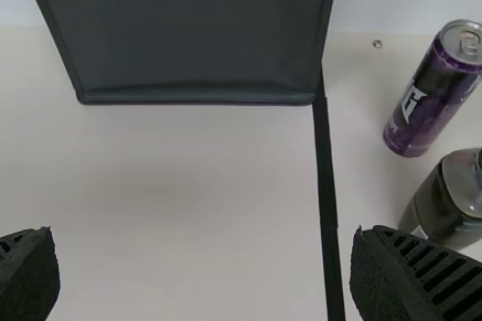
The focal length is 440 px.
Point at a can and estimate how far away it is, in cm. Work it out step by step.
Position in the image: (440, 89)
Edge pixels: (416, 70), (460, 105)
Apparent size = sqrt((460 - 416)^2 + (105 - 70)^2) = 56 px
Real size: about 5.5 cm
Distance from the camera = focal length * real size / apparent size = 440 * 5.5 / 56 = 43.2 cm
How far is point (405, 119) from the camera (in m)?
0.47
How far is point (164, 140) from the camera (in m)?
0.51
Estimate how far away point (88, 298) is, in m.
0.43
